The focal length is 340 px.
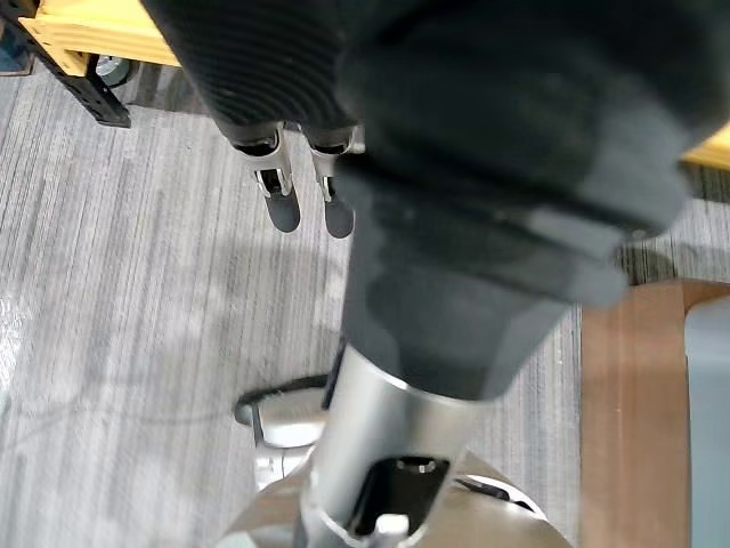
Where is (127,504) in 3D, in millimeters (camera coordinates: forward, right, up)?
(461, -336, -299)

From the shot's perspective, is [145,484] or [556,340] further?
[556,340]

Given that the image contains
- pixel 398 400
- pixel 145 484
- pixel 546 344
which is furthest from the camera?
pixel 546 344

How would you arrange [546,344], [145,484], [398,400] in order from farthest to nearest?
[546,344] > [145,484] > [398,400]

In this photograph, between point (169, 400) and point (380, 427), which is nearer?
point (380, 427)

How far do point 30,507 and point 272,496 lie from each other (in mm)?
578

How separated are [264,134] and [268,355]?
1.449ft

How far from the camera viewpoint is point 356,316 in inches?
2.67

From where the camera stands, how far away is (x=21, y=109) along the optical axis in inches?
20.23

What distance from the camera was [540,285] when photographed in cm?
5.6

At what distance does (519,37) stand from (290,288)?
510 millimetres

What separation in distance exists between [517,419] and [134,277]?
0.623 meters

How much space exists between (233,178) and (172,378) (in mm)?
311

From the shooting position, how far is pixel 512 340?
6.0 centimetres

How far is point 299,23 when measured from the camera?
0.063 m

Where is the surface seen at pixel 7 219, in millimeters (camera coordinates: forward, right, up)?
(491, -533, 91)

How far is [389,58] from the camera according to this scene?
0.051 meters

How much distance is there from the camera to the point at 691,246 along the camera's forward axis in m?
0.655

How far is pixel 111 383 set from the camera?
481mm

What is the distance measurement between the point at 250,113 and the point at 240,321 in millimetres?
464

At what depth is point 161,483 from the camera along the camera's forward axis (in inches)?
18.47

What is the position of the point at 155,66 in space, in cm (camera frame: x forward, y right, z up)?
(54.8, -35.1, 34.4)

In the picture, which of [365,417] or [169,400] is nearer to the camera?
[365,417]
